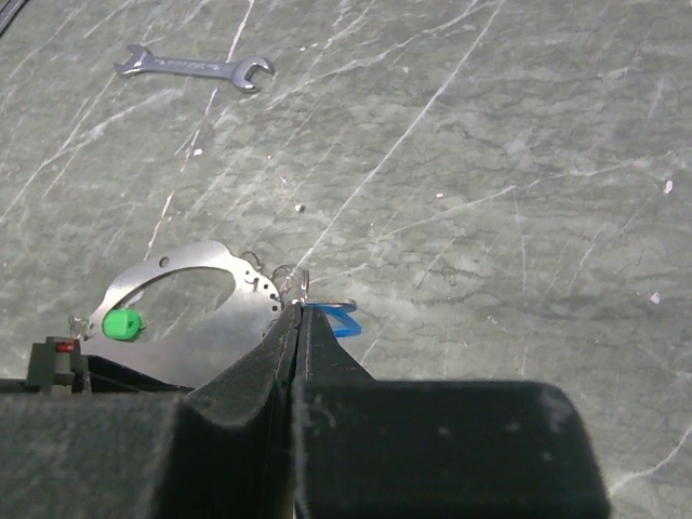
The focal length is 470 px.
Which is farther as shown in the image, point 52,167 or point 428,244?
point 52,167

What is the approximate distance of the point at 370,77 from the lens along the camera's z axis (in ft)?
1.177

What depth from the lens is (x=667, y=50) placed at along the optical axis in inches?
11.94

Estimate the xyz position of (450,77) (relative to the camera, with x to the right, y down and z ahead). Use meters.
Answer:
(0.075, -0.131, 0.340)

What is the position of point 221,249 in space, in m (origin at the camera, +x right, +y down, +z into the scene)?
(-0.094, -0.008, 0.346)

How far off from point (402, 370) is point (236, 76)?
0.901 ft

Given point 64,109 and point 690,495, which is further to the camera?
point 64,109

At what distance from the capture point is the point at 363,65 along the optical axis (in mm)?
364

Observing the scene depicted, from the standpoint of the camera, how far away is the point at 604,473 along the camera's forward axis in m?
0.244

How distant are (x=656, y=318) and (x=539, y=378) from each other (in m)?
0.070

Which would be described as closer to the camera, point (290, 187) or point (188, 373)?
point (188, 373)

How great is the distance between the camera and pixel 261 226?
0.344 meters

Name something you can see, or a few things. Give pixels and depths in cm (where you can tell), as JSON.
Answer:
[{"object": "green tag", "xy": [121, 322], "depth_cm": 34.8}, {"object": "blue-tagged key", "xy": [338, 321]}]

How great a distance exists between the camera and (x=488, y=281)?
289 mm

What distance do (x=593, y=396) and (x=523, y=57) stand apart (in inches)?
8.86

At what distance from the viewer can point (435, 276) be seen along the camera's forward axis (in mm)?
298

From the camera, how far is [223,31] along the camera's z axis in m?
0.419

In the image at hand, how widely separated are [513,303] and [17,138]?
0.487 metres
